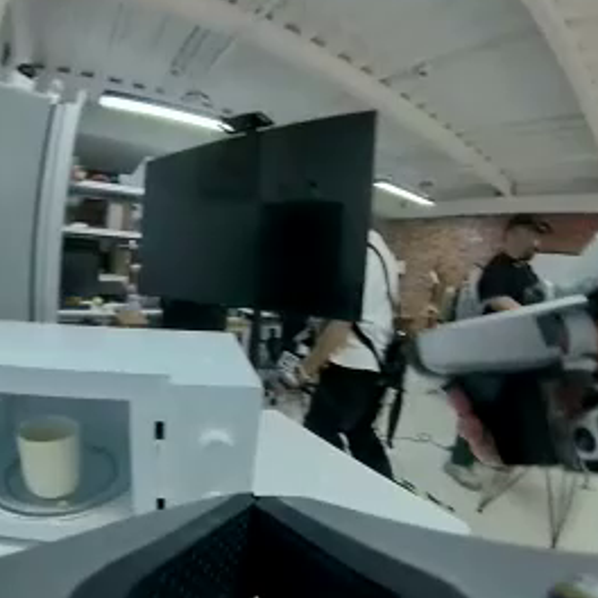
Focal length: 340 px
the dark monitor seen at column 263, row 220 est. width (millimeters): 723
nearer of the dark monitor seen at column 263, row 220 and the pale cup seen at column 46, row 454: pale cup
